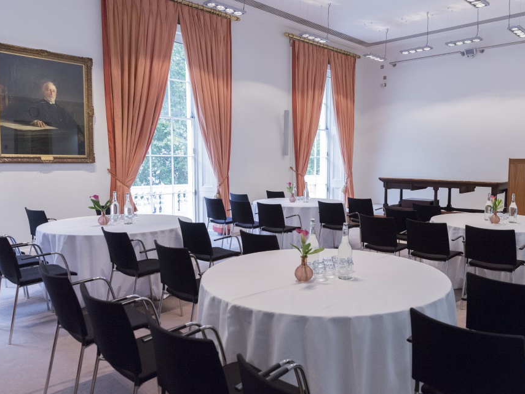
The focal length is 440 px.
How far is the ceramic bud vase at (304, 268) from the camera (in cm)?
254.1
